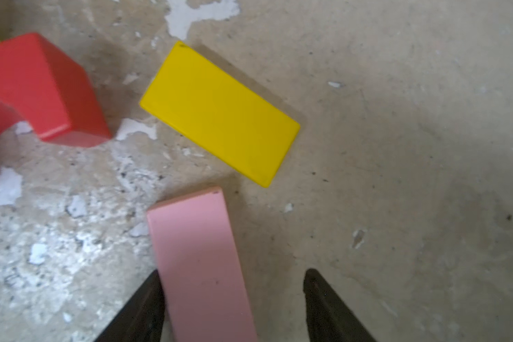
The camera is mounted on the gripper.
### Which side of the red block at [18, 80], right or left, should a spoon go if it must sit between the red block at [18, 80] and the yellow brick at [196, 99] in the picture?
right

### Told to pick the object farther left in the photo, which should the robot choose: the smooth pale pink block at [208, 305] or the red block at [18, 80]?
the red block

### If you convert top-origin pixel y to y-up coordinates using y' = height - y, which has the smaller y', the red block at [18, 80] or the smooth pale pink block at [208, 305]?
the smooth pale pink block

